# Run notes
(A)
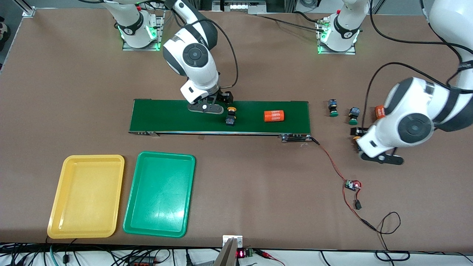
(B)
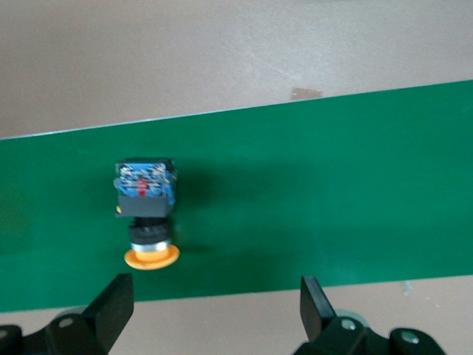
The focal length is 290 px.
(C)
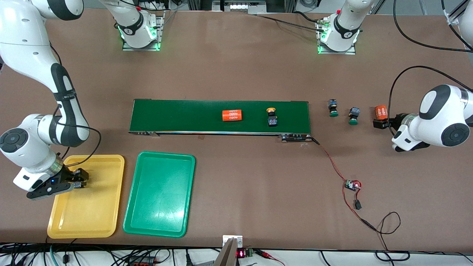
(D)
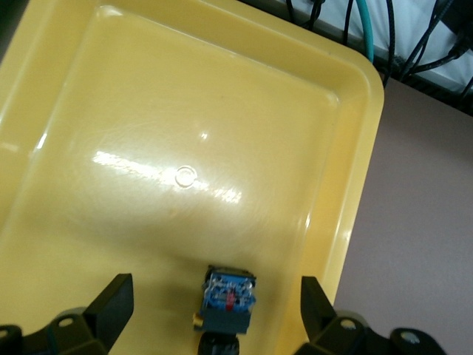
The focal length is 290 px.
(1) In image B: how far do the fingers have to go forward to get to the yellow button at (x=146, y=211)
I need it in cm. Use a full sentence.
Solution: For the fingertips to be even with the yellow button at (x=146, y=211), the arm must advance 2.8 cm.
